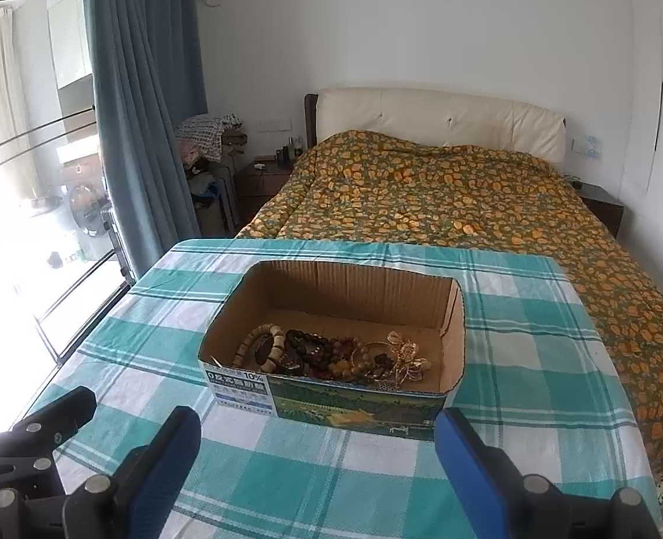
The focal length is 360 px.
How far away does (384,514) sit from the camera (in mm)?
289

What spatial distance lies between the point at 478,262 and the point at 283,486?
1.801 ft

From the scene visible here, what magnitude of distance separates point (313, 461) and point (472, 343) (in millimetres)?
283

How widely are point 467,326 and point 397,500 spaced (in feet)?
0.975

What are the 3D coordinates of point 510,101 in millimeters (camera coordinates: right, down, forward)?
(1159, -1114, 1958)

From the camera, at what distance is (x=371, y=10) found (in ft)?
6.278

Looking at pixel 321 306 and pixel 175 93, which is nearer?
pixel 321 306

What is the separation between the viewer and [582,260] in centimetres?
121.0

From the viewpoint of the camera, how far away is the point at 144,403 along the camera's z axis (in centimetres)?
41.5

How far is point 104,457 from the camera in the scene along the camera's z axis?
33.6 cm

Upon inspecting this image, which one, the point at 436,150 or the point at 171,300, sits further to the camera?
the point at 436,150

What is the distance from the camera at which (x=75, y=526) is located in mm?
53

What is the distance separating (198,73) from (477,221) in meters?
2.180

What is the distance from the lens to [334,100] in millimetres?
2160

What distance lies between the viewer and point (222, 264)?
0.719 metres

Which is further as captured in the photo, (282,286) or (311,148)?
(311,148)

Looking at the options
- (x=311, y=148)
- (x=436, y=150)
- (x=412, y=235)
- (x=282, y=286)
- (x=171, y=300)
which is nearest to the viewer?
(x=282, y=286)

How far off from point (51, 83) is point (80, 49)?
40.5cm

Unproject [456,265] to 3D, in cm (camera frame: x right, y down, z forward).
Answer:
(24.2, -1.1, 67.4)

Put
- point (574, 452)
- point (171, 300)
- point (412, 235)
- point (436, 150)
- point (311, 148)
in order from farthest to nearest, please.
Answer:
1. point (311, 148)
2. point (436, 150)
3. point (412, 235)
4. point (171, 300)
5. point (574, 452)

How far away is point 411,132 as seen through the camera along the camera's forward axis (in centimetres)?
210.0

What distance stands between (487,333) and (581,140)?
2.411 m

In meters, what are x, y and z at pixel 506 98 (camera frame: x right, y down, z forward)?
(1.154, -1.154, 2.000)
